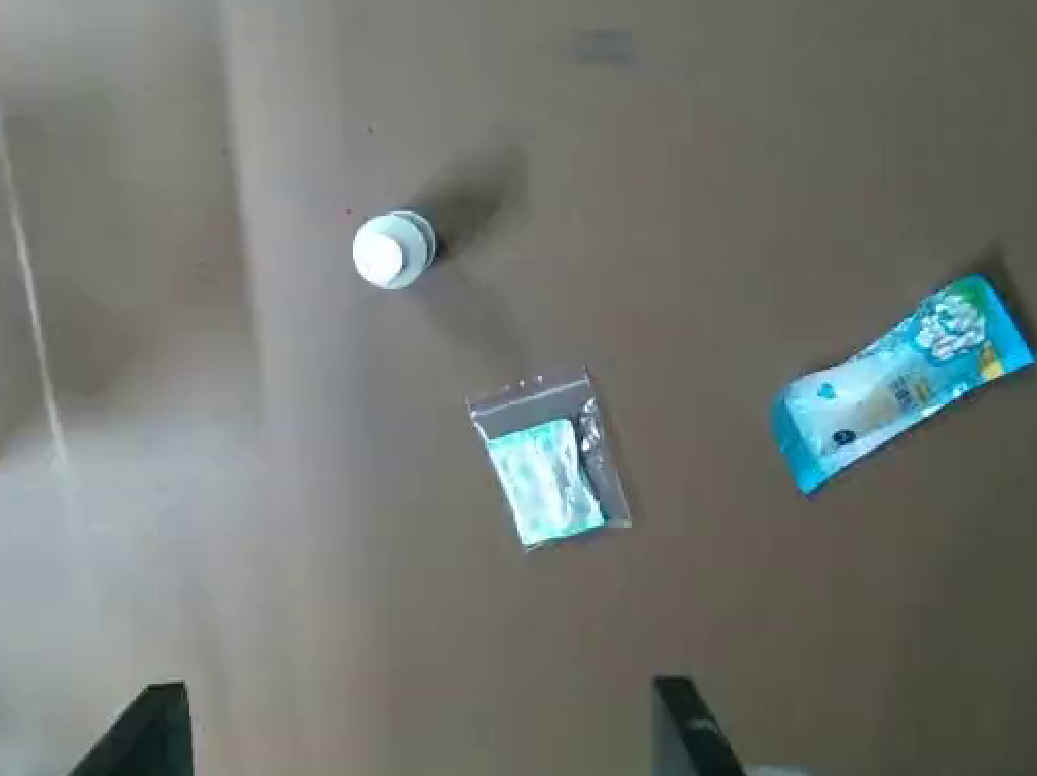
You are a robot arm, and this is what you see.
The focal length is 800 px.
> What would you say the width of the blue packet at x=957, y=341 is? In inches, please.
2.6 inches.
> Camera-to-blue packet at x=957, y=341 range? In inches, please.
21.0 inches.
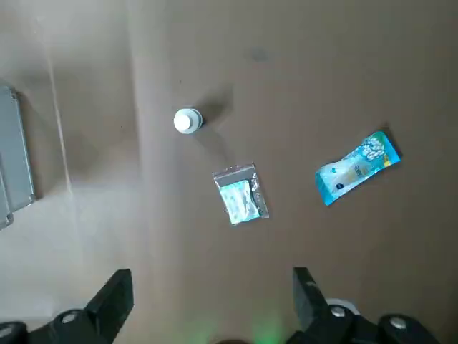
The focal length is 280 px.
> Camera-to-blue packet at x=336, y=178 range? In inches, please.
22.8 inches.
